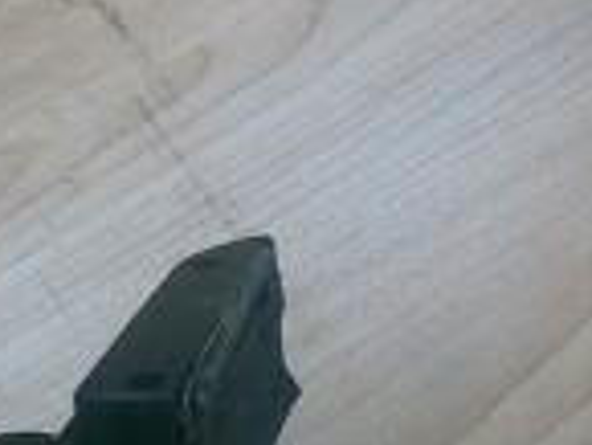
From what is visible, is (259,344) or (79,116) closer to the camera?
(259,344)

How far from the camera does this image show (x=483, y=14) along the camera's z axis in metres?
0.234

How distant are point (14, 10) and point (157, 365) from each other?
6.91 inches

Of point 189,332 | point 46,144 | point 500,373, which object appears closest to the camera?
point 189,332

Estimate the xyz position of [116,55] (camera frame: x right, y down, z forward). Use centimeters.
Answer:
(-4.2, -4.0, 23.2)

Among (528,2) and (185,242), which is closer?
(185,242)

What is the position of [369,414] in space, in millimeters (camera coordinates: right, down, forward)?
(16, 42, 190)

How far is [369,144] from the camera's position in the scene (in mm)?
218

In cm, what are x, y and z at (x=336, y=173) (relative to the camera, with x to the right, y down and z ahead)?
(1.0, -1.1, 21.5)

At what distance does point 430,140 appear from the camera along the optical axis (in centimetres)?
21.8

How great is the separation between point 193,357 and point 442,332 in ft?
0.396

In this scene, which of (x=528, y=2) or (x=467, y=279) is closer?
(x=467, y=279)

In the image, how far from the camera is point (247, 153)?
0.717ft

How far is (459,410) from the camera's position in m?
0.189

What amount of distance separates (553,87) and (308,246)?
7.6 centimetres

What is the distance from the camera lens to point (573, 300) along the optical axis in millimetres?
199

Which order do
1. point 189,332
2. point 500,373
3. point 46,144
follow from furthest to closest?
1. point 46,144
2. point 500,373
3. point 189,332

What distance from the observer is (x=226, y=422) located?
8.7 cm

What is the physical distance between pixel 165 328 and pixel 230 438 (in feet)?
0.042

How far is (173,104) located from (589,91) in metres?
0.104

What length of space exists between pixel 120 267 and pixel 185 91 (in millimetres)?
47

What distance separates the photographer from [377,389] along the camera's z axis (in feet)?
0.631

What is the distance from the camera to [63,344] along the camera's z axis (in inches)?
7.88
